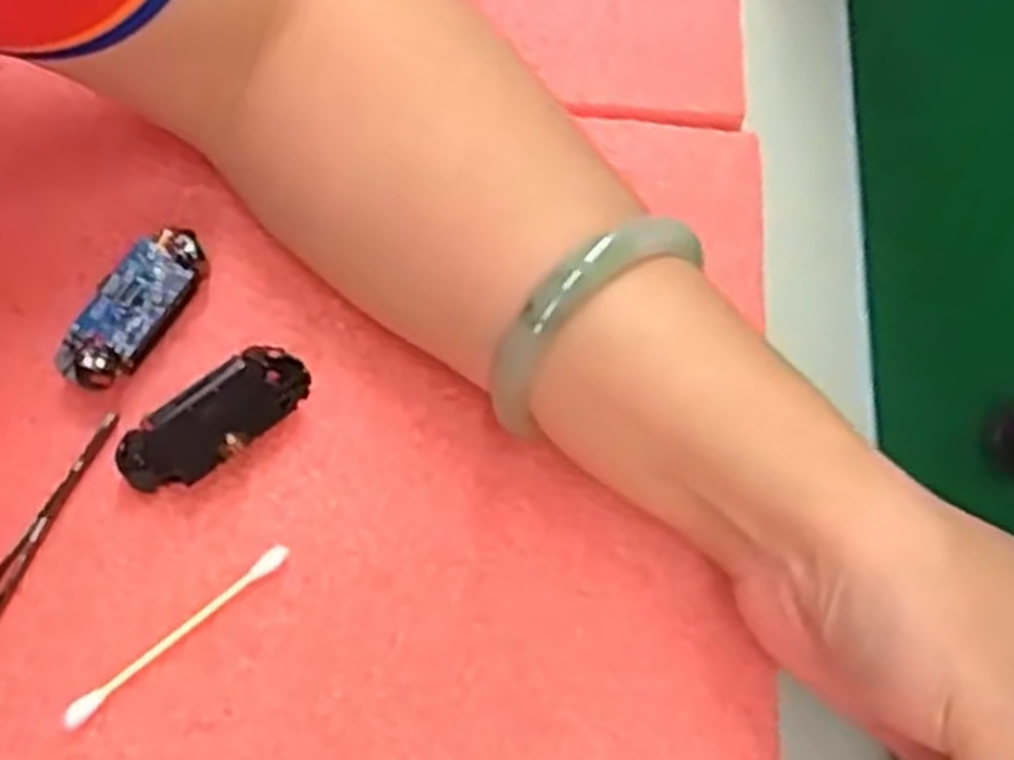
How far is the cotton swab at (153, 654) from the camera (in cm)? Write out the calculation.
Edge pixels: (63, 726), (287, 547)
True size ≈ 7.8 cm
Apparent size = √((287 − 63)² + (726 − 547)²) = 287 px
Focal length ≈ 1020 px
Distance = focal length × true size ÷ apparent size = 1020 × 7.8 ÷ 287 = 27.7 cm
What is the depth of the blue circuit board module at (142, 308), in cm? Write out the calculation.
Edge pixels: (191, 231), (75, 384)
True size ≈ 5.7 cm
Apparent size = √((191 − 75)² + (384 − 231)²) = 192 px
Distance = focal length × true size ÷ apparent size = 1020 × 5.7 ÷ 192 = 30.3 cm
